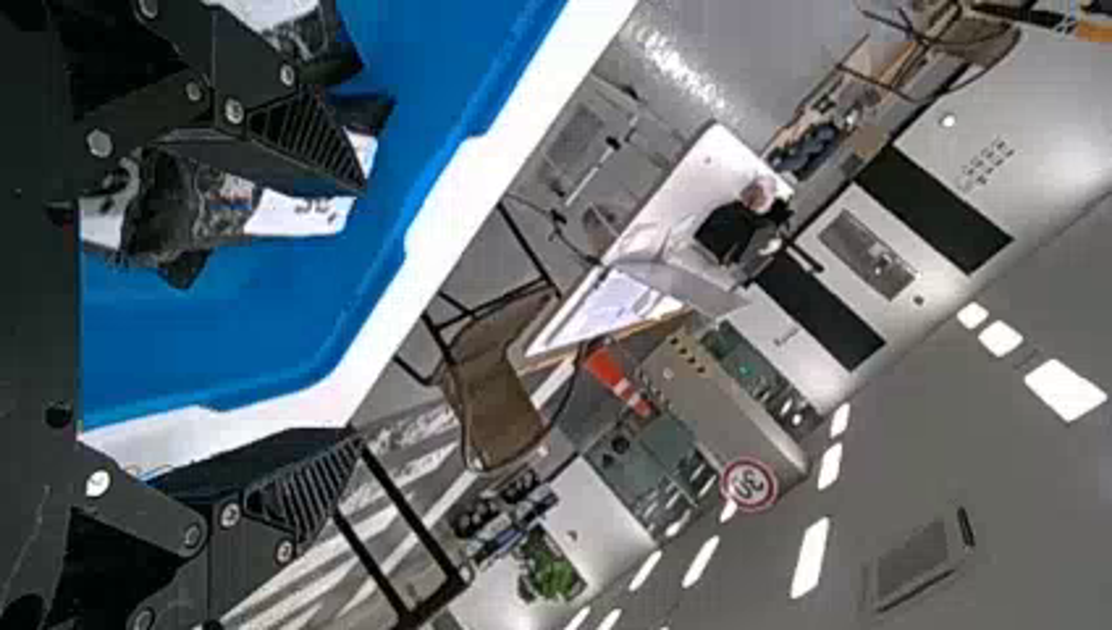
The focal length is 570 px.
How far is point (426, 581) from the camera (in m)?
7.216
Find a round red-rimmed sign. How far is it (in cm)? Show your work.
Pixel: (751, 486)
Endpoints: (722, 484), (777, 484)
Apparent span = 777 − 722 = 55 px
True span ≈ 44.2 cm
Depth = focal length × true span / apparent span = 570 × 44.2 / 55 = 458.1 cm
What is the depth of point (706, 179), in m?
1.189
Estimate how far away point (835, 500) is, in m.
5.786
